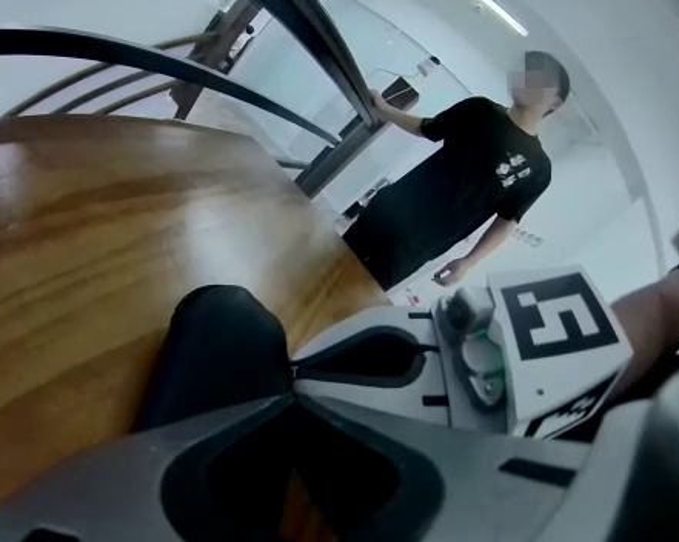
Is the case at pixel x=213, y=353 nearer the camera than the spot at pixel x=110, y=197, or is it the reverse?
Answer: case at pixel x=213, y=353
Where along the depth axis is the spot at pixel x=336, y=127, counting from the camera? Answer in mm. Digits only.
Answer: 3407
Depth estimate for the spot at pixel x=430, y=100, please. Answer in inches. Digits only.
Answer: 109.9
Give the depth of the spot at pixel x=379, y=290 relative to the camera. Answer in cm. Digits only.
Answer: 42.9
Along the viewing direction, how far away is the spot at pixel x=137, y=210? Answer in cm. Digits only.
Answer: 13.5
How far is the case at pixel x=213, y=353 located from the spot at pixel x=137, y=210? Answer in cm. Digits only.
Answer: 13.5
